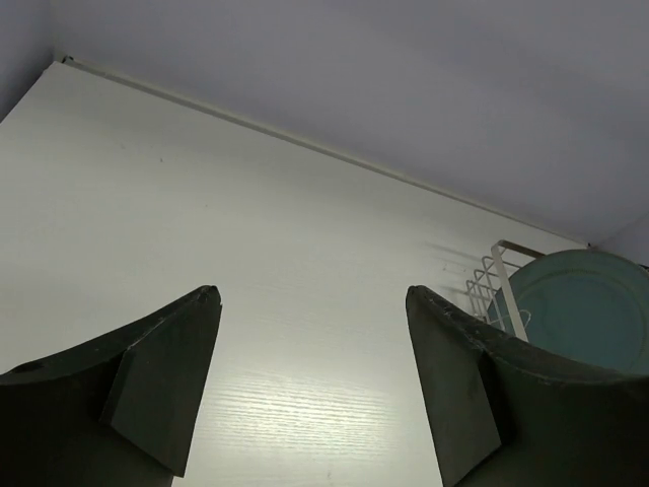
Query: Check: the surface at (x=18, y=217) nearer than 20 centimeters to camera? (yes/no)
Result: no
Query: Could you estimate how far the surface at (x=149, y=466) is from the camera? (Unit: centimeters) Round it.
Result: roughly 9 centimeters
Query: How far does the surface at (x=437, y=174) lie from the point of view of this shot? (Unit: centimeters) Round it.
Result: roughly 82 centimeters
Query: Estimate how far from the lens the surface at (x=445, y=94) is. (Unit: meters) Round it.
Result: roughly 0.68 meters
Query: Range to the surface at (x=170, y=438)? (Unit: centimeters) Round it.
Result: roughly 10 centimeters
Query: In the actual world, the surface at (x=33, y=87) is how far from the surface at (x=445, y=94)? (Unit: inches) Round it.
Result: roughly 25 inches
